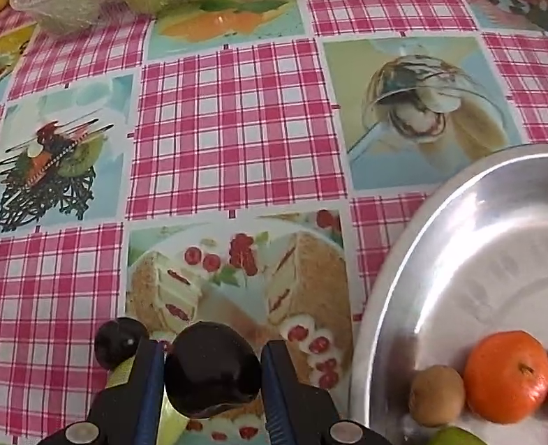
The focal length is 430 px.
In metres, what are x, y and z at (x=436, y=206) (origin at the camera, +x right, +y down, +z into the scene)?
(0.073, -0.008, 0.181)

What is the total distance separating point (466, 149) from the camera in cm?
23.0

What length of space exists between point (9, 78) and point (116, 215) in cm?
19.8

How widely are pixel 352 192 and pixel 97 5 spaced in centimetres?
24.1

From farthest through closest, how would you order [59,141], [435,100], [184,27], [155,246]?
[184,27], [59,141], [435,100], [155,246]

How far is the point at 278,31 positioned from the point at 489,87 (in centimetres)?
14.8

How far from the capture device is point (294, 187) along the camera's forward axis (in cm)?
23.0

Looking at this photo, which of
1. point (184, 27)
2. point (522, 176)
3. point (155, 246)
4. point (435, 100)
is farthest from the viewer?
point (184, 27)

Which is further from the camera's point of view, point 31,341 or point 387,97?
point 387,97

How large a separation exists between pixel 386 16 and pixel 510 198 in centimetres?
16.3

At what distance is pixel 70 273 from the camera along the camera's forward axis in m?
0.221

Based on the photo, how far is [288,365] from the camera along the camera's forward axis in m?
0.107

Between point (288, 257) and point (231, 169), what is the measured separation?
0.205 ft

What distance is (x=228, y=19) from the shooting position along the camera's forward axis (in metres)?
0.295

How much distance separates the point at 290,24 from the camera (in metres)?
0.284

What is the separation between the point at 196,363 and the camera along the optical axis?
0.382ft

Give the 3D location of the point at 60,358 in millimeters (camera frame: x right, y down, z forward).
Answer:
(-113, 74, 201)

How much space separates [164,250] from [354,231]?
0.100 meters

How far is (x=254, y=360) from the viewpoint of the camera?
12.1cm

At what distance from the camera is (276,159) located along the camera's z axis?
24.0 cm

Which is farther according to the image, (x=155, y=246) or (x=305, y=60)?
(x=305, y=60)

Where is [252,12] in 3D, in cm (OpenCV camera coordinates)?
(-1.2, -15.9, 29.6)

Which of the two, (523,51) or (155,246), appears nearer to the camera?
(155,246)
